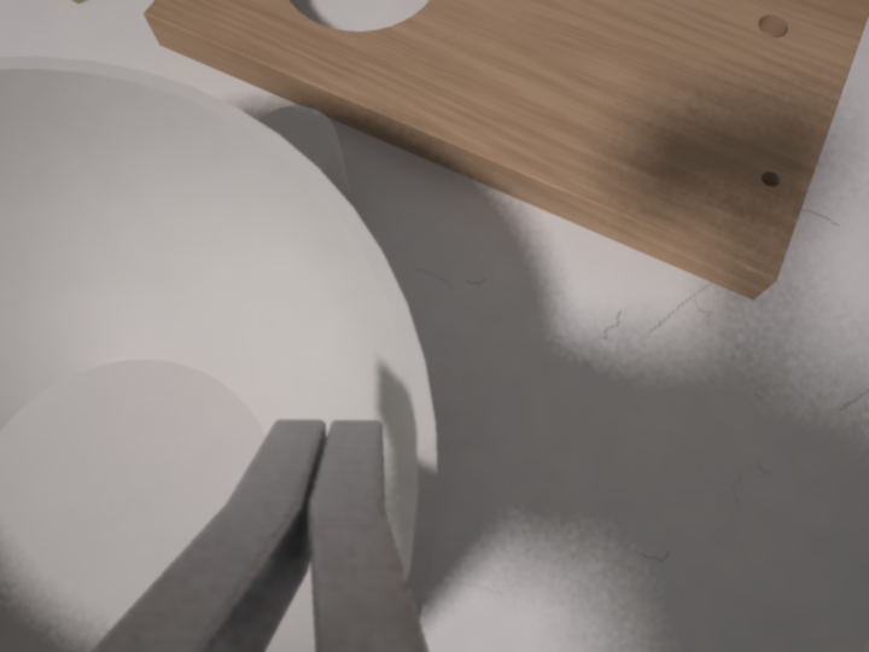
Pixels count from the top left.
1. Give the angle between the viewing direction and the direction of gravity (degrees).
20
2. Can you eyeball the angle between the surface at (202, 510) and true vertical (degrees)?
90
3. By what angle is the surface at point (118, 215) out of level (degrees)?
57
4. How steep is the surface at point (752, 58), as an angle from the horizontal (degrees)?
0
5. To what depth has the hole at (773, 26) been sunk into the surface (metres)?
0.007
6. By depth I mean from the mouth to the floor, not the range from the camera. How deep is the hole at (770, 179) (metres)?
0.005
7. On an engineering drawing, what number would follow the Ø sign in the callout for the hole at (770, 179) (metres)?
0.005
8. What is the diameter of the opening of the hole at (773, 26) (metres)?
0.010
